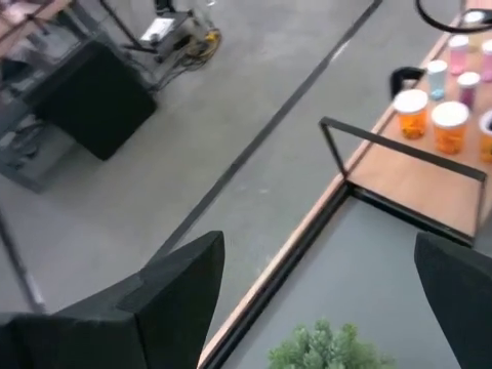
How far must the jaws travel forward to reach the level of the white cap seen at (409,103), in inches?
15.7in in the pointing direction.
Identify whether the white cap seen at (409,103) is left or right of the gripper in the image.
Right, judging by the image.
